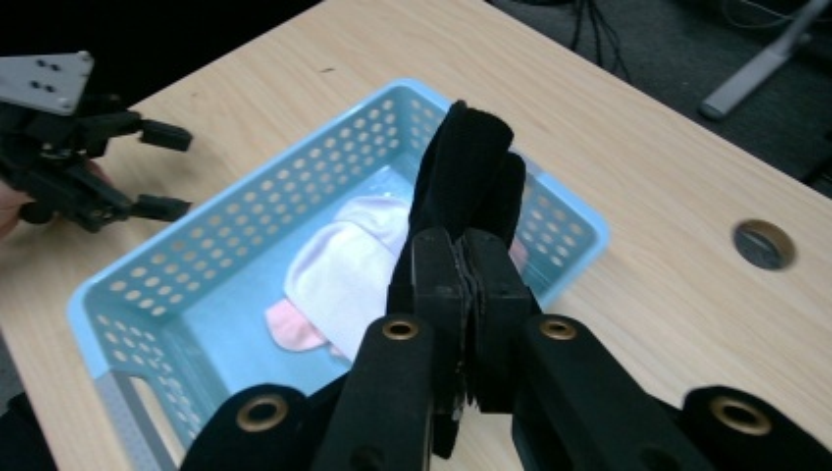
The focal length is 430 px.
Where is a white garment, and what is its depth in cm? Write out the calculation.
Location: (344, 269)
Endpoints: (314, 322), (396, 199)
Apparent span = √((396 - 314)² + (322 - 199)²) = 148 px
True span ≈ 12.3 cm
Depth = focal length × true span / apparent span = 430 × 12.3 / 148 = 35.7 cm
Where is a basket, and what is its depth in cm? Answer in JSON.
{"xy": [177, 285], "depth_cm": 32.2}
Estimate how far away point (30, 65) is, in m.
0.274
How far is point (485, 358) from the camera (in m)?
0.079
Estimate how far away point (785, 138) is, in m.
1.191
